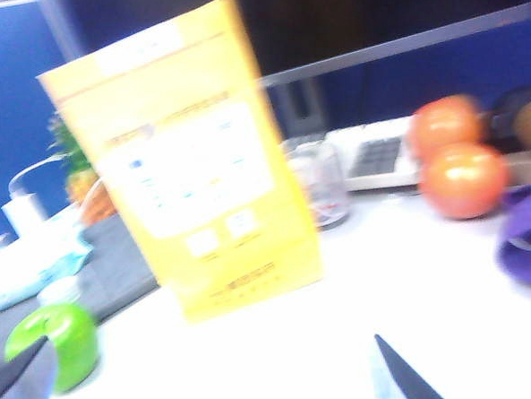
the apple at <66, 323> side-to-side offset ... 6.5 inches left
the apple at <66, 323> camera distance ... 15.1 inches
